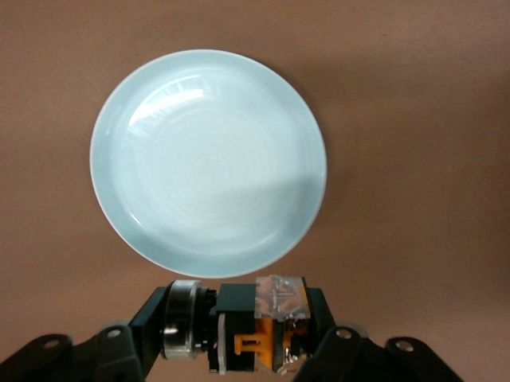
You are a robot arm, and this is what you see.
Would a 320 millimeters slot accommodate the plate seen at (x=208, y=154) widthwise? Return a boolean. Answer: true
